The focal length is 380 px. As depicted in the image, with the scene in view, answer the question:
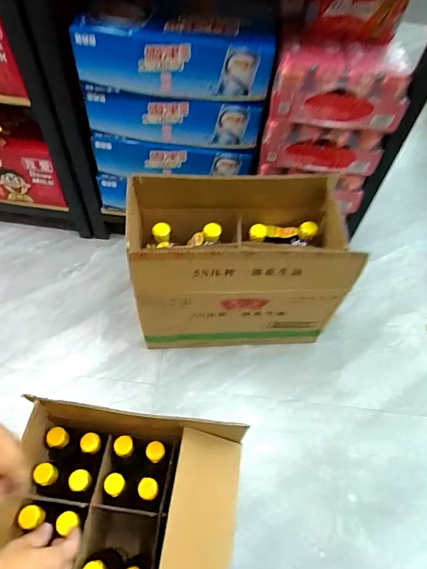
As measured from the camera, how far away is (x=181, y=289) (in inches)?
32.38

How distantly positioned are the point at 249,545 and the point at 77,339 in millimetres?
650

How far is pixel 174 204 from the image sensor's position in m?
0.939

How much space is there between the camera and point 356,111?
0.785m

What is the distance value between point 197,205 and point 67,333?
0.506 m

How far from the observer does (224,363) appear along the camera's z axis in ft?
3.375

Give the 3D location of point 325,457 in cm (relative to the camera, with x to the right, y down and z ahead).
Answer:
(26.8, 41.6, 92.0)

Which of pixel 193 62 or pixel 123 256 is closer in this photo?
pixel 193 62

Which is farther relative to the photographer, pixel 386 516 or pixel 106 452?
pixel 386 516

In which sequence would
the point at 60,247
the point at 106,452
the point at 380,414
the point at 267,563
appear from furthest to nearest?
the point at 60,247 → the point at 380,414 → the point at 267,563 → the point at 106,452

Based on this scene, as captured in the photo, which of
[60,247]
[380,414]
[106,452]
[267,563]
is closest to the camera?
[106,452]

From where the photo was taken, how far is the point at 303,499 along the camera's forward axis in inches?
34.18

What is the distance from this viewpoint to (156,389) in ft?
3.256

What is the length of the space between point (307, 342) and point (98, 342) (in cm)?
57.7

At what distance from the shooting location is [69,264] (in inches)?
46.65

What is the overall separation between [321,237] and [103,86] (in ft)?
2.064

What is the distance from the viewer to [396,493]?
881 mm

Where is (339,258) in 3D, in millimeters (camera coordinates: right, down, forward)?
(253, -52, 771)

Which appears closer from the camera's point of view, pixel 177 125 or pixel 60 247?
pixel 177 125

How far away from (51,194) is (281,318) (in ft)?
2.421

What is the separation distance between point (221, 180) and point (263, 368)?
503 mm

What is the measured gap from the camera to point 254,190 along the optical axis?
2.952ft

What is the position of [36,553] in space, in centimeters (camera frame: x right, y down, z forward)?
(-17.7, 26.9, 38.3)
